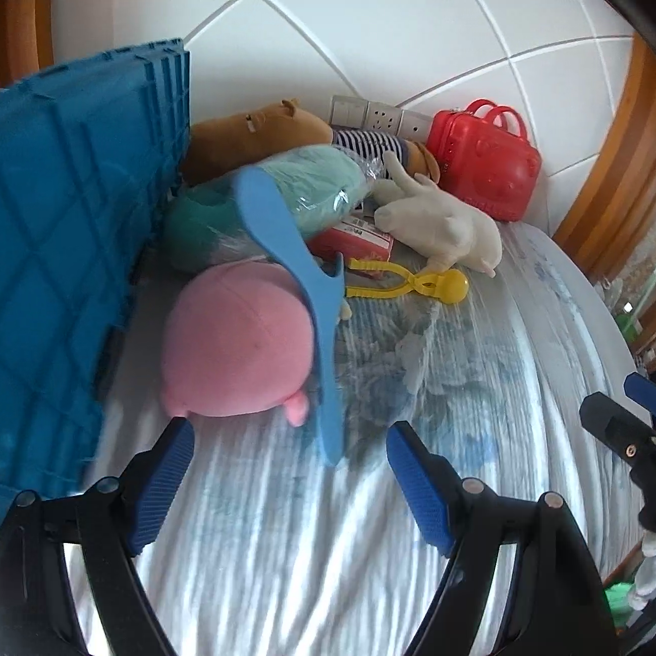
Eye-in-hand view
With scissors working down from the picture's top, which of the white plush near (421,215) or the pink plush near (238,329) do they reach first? The white plush.
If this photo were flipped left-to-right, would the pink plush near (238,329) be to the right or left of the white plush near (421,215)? Right.
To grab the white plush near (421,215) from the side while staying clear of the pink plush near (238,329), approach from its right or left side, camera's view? Right.
